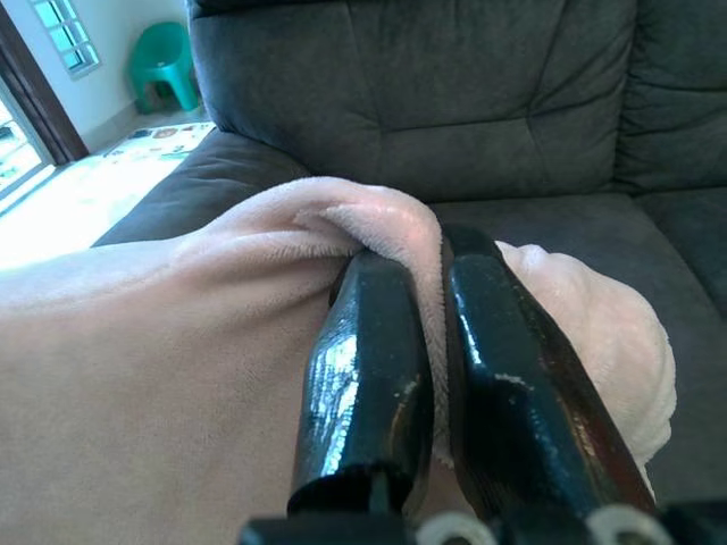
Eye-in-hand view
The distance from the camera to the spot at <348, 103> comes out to 27.8 in.
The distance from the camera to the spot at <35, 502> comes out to 3.9 in.
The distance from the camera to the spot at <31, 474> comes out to 4.0 in.
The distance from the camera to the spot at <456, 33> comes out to 26.1 in.
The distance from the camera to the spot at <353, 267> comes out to 3.0 in.
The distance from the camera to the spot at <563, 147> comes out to 27.8 in.
